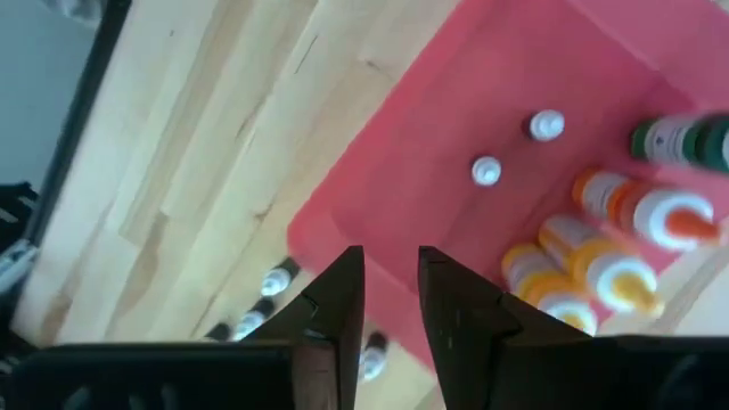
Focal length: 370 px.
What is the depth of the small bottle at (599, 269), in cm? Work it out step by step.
True size ≈ 2.8 cm
Endpoints: (586, 287), (620, 245)
Apparent size = √((620 - 586)² + (287 - 245)²) = 54 px
Depth = focal length × true size / apparent size = 370 × 2.8 / 54 = 19.2 cm
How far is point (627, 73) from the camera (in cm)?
25.0
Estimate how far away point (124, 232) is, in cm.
34.6
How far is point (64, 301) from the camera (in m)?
0.374
